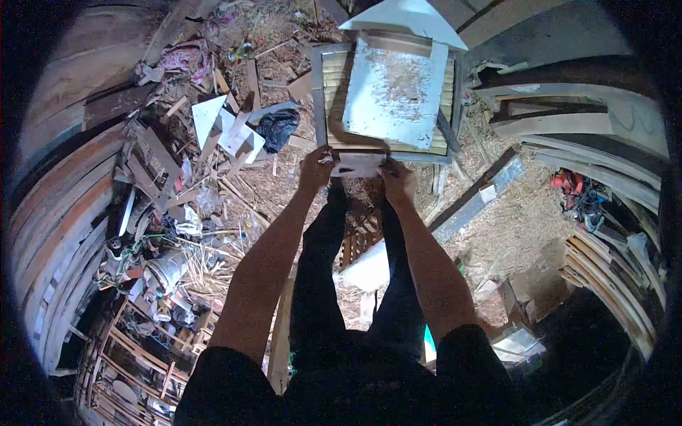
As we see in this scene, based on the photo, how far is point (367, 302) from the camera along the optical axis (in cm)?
151.7

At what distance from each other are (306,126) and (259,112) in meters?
0.234

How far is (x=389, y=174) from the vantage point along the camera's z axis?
0.526 m

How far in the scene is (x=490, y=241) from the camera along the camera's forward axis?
3.792 feet

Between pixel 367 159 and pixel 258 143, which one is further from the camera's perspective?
pixel 258 143

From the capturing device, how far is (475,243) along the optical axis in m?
1.183

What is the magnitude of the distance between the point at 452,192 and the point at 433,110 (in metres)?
0.642

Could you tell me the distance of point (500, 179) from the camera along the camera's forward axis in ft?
2.785

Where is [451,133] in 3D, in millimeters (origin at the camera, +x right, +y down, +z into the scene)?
(301, -242, 525)

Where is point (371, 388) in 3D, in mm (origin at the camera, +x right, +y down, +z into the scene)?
(82, 517, 517)

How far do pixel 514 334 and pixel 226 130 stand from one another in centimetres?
199.3

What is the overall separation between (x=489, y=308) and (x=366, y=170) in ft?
5.480

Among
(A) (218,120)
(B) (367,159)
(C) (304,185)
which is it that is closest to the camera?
(C) (304,185)

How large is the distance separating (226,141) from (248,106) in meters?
0.208

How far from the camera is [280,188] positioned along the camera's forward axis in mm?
1086

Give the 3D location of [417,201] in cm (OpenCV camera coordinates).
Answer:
(37.4, -9.5, 107.9)

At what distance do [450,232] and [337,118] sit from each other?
863 mm

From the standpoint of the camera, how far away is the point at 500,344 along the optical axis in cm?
94.3

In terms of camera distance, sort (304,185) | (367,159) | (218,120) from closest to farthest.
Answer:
(304,185)
(367,159)
(218,120)

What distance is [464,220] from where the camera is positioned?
1.047 metres

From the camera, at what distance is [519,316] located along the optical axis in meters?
1.178
